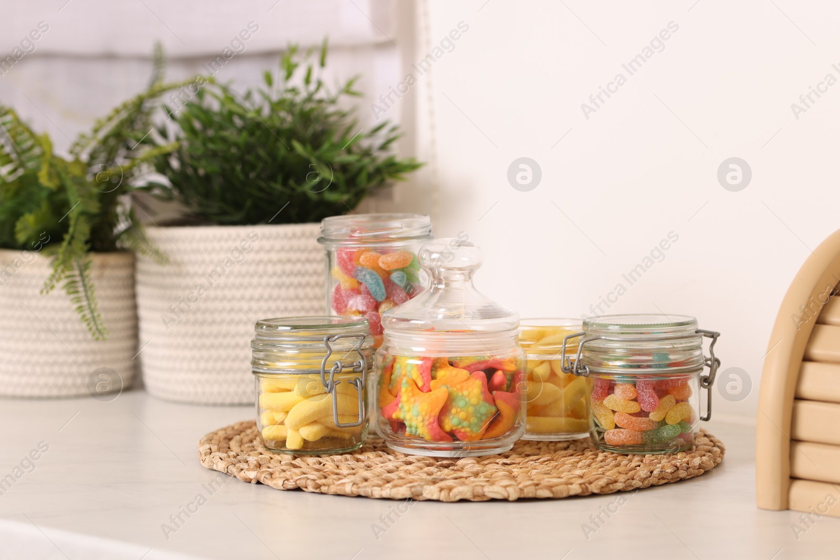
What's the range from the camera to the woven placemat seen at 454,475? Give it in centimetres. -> The camera is 78.4 centimeters from the woven placemat seen at 454,475.
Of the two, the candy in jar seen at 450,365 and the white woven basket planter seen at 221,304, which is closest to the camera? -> It's the candy in jar.
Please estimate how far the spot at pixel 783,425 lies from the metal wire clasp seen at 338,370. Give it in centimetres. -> Best guess: 29.2 centimeters.
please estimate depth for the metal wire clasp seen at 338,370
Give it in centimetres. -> Close to 83.7 centimeters.
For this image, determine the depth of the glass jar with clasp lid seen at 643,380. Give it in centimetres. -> Maybe 82.1 centimeters.
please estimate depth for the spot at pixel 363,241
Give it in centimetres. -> I'd say 91.4 centimeters.
